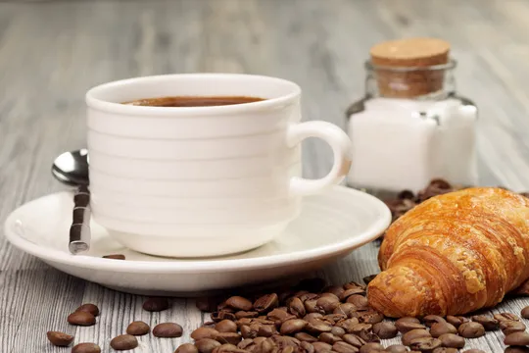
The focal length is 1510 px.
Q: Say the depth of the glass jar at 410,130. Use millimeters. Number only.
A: 718
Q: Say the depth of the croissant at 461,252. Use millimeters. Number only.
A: 559
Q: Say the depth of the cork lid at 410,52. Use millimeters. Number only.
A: 713
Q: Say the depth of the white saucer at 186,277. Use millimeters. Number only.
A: 557
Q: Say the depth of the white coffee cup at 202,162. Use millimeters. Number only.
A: 570
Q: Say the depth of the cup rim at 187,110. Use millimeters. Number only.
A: 565
